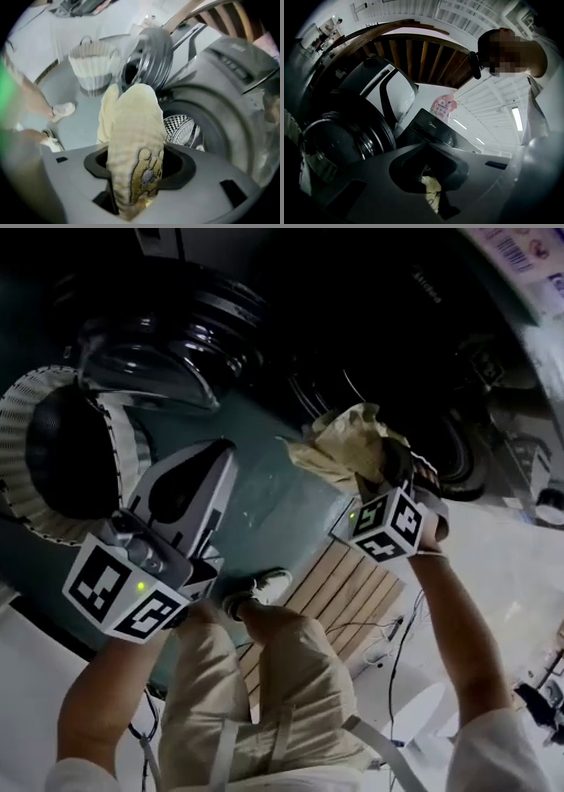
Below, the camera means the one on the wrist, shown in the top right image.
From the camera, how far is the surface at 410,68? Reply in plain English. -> The range from the camera to the surface at 410,68 is 1.37 m.
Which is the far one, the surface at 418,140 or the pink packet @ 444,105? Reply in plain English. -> Of the surface at 418,140 and the pink packet @ 444,105, the more distant from the viewpoint is the pink packet @ 444,105.
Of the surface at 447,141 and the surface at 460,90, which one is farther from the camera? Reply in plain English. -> Given the surface at 460,90 and the surface at 447,141, the farther one from the lens is the surface at 460,90.
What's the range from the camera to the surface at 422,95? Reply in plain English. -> In camera coordinates, the surface at 422,95 has a depth of 1.92 m.
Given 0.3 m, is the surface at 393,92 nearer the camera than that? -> nope
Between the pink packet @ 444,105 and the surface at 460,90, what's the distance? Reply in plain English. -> The pink packet @ 444,105 and the surface at 460,90 are 1.94 m apart.
